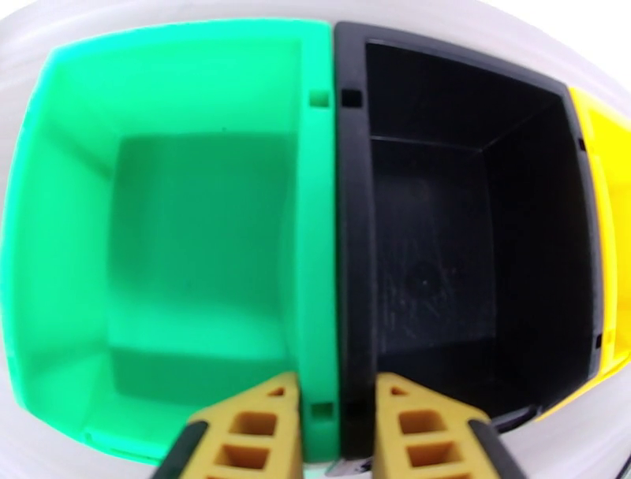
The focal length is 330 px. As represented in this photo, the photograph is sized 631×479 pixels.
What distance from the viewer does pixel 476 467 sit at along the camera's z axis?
4.3 cm

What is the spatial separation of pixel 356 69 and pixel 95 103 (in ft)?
0.378

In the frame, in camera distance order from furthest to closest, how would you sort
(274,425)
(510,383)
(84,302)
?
(510,383) → (84,302) → (274,425)

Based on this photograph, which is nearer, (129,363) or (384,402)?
(384,402)

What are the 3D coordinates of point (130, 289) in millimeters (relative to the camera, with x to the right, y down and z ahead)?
(-101, 30, 140)

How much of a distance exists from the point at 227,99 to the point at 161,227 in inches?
2.78

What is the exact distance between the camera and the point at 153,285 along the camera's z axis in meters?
0.143

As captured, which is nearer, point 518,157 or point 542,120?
point 542,120

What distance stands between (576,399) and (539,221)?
0.179 metres

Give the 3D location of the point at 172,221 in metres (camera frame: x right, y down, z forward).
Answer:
(-0.079, -0.004, 0.149)

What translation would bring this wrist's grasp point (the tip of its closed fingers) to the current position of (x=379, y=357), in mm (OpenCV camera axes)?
(22, 16, 66)

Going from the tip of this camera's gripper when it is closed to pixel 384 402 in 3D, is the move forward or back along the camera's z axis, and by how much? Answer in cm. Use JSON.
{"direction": "back", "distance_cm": 2.0}

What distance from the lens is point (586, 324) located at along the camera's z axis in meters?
0.105

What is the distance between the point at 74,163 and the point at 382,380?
147 millimetres

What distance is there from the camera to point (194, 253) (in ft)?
0.490

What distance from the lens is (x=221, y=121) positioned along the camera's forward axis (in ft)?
0.481

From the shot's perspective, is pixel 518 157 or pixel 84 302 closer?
pixel 84 302

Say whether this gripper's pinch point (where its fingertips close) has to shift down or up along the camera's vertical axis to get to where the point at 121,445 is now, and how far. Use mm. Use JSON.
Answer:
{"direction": "down", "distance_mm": 45}

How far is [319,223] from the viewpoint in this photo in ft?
0.281

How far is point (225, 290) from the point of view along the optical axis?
149 millimetres

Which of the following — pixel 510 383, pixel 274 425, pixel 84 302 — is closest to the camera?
pixel 274 425

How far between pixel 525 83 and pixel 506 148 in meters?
0.058

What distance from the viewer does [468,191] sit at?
17.9 cm

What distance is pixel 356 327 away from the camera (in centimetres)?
8.3

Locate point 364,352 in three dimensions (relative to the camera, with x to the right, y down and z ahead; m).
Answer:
(0.009, 0.032, 0.082)

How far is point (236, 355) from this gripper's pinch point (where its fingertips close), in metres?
0.074

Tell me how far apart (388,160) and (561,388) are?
15.1 centimetres
